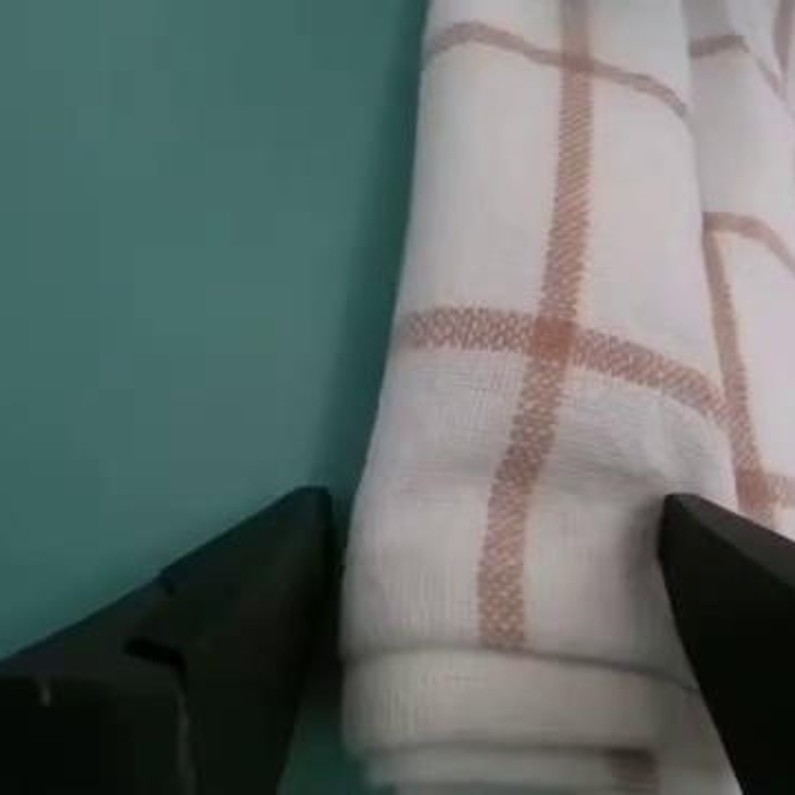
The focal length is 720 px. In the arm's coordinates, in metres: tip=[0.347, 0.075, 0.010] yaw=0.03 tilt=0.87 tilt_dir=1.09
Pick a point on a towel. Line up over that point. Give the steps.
Towel: pixel (639, 398)
Where the gripper would land: (492, 523)
Offset right in the picture ~ 0.015 m
Offset up in the picture ~ 0.017 m
Picture right, in the arm's axes = (cos(yaw), sin(yaw)) = (cos(0.03), sin(0.03)) = (1.000, 0.030)
Picture up, in the arm's axes = (-sin(yaw), cos(yaw)) = (-0.030, 1.000)
Move = offset right * picture right + offset up * picture up = 0.015 * (1.000, 0.030) + 0.017 * (-0.030, 1.000) = (0.014, 0.017) m
New position = tip + move = (0.347, 0.075) + (0.014, 0.017) = (0.361, 0.092) m
Length of the move = sqrt(0.014**2 + 0.017**2) = 0.022 m
Already lined up (within 0.02 m)? 0.022 >= 0.02, so no
